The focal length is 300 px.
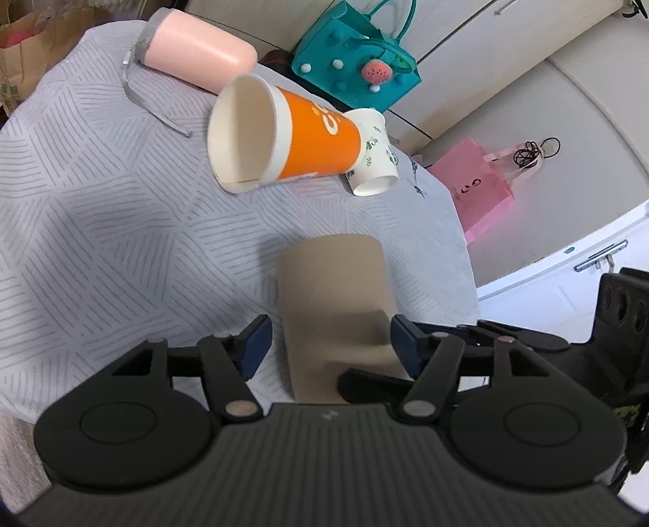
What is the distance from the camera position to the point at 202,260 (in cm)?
19.4

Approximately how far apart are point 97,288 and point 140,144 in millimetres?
118

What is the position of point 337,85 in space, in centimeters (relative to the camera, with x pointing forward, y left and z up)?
(71.8, -2.4, 43.6)

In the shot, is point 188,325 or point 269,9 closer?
point 188,325

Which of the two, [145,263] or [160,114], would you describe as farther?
[160,114]

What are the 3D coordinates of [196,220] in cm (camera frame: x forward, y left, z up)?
(20.2, 9.5, 2.1)

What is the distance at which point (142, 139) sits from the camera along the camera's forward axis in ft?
0.642

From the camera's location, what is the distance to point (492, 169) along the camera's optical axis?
87.5 cm

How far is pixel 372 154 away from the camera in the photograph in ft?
0.993

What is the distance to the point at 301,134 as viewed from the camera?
0.205 m

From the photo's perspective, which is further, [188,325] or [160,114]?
[160,114]

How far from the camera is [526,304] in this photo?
100.0 centimetres

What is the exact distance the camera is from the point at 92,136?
16.6 centimetres

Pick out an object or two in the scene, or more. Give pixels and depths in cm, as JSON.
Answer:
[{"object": "beige mug", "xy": [333, 300], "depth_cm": 16.0}]

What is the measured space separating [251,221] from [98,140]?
14.4 cm

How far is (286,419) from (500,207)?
955 mm

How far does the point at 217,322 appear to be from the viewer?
0.182 m

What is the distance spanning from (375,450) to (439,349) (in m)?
0.052
